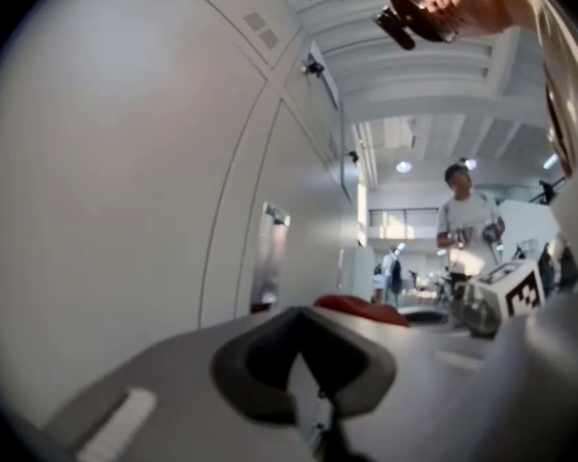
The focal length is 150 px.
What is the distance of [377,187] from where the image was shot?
605.5 cm

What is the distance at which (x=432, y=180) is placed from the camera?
4.56m

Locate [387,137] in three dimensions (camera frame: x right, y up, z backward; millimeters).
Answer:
(3165, 3082, -3969)

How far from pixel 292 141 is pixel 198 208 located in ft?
0.51

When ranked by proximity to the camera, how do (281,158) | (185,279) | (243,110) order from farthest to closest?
(281,158), (243,110), (185,279)

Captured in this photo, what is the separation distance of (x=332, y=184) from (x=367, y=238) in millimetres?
6302

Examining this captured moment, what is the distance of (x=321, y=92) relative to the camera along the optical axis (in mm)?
305

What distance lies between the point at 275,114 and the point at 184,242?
0.17 meters

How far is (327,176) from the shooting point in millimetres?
304

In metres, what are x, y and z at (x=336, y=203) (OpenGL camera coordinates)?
(0.116, 0.069, -0.359)

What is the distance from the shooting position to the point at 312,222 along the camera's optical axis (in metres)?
0.24

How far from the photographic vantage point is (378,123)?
361.0 centimetres

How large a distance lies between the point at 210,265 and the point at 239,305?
44 millimetres

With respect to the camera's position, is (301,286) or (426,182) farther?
(426,182)

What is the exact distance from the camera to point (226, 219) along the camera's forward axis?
0.361ft

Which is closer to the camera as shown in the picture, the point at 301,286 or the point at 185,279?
the point at 185,279

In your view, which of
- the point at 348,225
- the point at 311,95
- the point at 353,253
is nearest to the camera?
the point at 311,95

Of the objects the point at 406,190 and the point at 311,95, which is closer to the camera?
the point at 311,95

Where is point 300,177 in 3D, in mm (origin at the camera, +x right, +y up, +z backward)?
(15, 74, -205)

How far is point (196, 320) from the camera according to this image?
0.280 feet

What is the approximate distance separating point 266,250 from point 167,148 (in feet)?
0.38

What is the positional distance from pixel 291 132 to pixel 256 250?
162 millimetres

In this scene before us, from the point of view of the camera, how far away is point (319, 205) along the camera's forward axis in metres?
0.26
